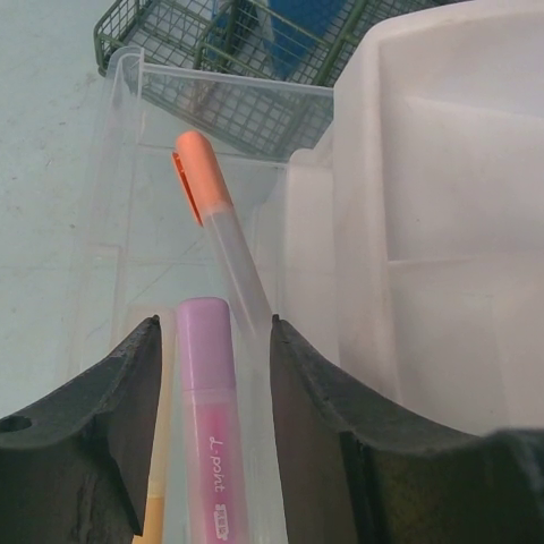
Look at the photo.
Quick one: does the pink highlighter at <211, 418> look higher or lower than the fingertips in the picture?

In the picture, the pink highlighter at <211, 418> appears lower than the fingertips.

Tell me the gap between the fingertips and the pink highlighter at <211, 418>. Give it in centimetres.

The pink highlighter at <211, 418> lies roughly 6.1 centimetres from the fingertips.

